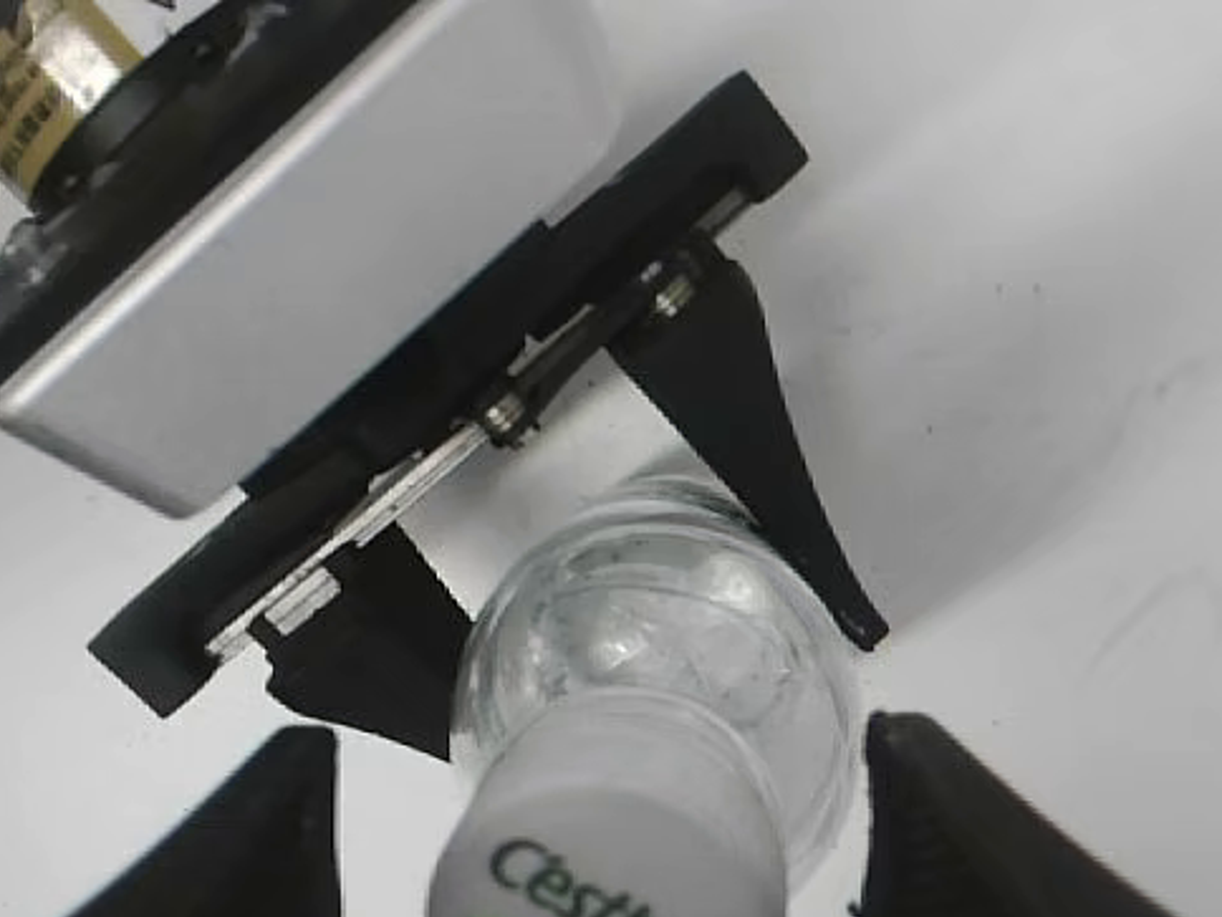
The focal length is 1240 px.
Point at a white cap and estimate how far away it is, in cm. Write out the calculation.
Position in the image: (612, 882)
Endpoints: (430, 899), (786, 899)
Apparent size = 786 - 430 = 356 px
Actual size ≈ 3.2 cm
Depth = focal length × actual size / apparent size = 1240 × 3.2 / 356 = 11.1 cm
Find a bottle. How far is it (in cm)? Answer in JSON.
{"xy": [655, 733], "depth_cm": 11.6}
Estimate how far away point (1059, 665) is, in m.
0.272
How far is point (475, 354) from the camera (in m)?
0.181
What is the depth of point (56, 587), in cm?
29.7
